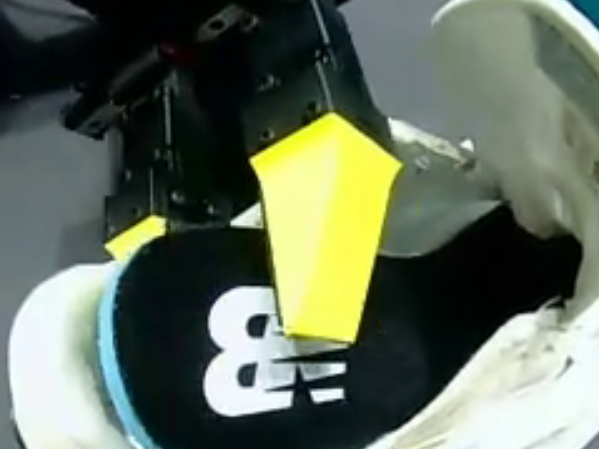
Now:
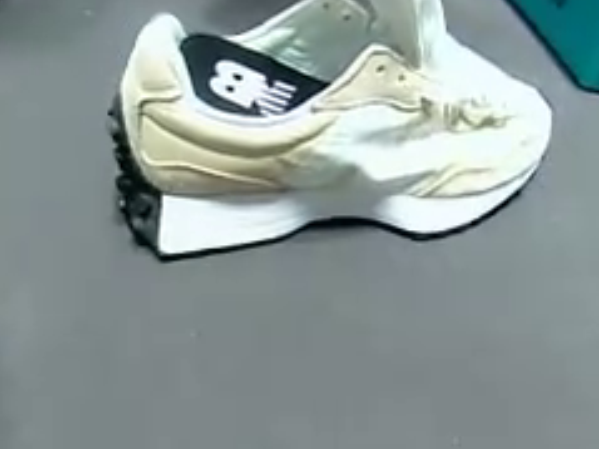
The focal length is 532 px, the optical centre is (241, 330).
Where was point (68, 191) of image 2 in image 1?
out of view
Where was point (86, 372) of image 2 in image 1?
out of view
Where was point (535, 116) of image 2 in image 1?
out of view
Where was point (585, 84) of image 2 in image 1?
out of view
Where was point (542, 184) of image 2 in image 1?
out of view
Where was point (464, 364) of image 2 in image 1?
out of view
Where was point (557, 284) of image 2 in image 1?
out of view
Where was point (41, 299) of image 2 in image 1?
out of view
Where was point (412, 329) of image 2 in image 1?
out of view
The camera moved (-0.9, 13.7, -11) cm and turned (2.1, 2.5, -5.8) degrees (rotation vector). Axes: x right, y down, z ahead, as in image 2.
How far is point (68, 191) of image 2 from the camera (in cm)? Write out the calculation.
In image 1: out of view, so can't triangulate
Estimated depth ≈ 31.7 cm
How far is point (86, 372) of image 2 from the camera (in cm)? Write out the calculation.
In image 1: out of view, so can't triangulate
Estimated depth ≈ 25.8 cm
